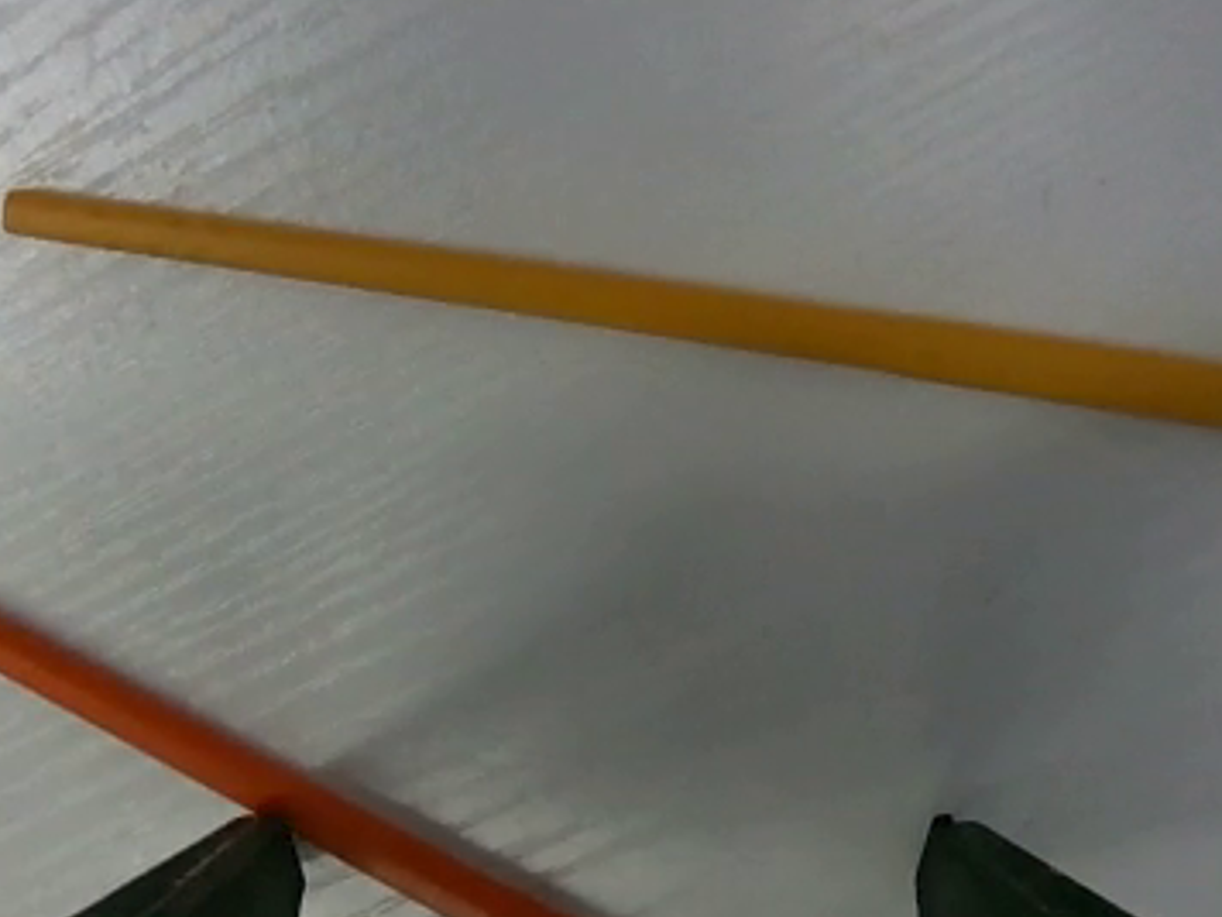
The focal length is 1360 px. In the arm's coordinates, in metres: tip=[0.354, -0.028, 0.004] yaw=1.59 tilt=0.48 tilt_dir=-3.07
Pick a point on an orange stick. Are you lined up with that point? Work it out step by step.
Orange stick: at (454, 887)
Going straight down, the gripper lands at: (599, 844)
Error right in the picture ≈ -0.017 m
Error up in the picture ≈ -0.006 m
Picture right, in the arm's axes = (cos(yaw), sin(yaw)) = (cos(1.59), sin(1.59)) = (-0.019, 1.000)
Picture up, in the arm's axes = (-sin(yaw), cos(yaw)) = (-1.000, -0.019)
Move = error right × picture right + error up × picture up = -0.017 × (-0.019, 1.000) + (-0.006) × (-1.000, -0.019) = (0.006, -0.017) m
Goal = tip + move = (0.354, -0.028) + (0.006, -0.017) = (0.360, -0.045) m
Distance to move = √(0.006² + (-0.017)²) = 0.018 m
Lined up (within 0.02 m)? 0.018 < 0.02, so yes
